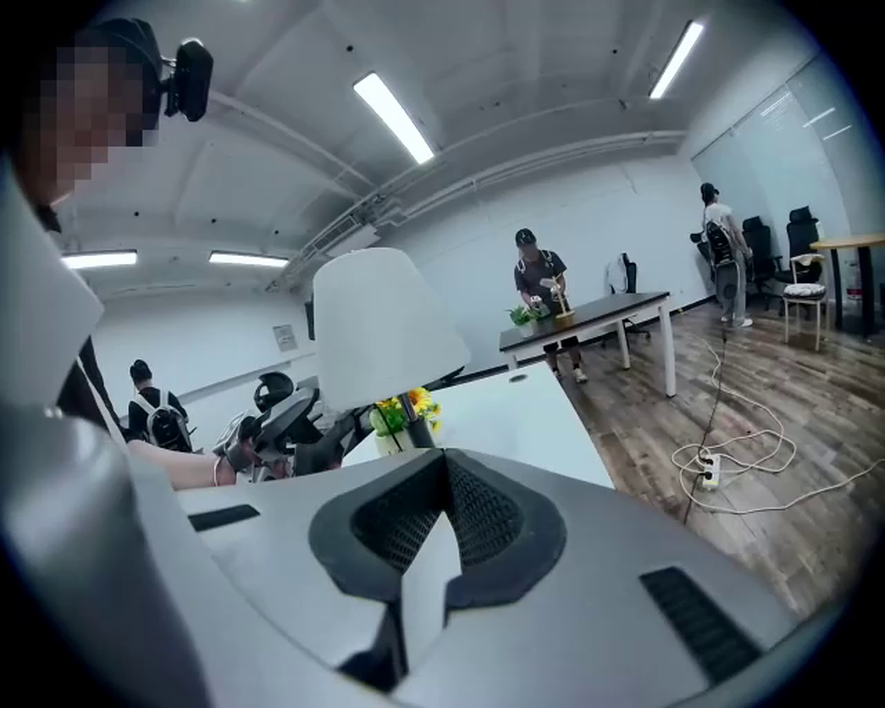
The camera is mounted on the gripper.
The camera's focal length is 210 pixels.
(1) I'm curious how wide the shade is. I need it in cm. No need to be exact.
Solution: Around 16 cm, I'd say.
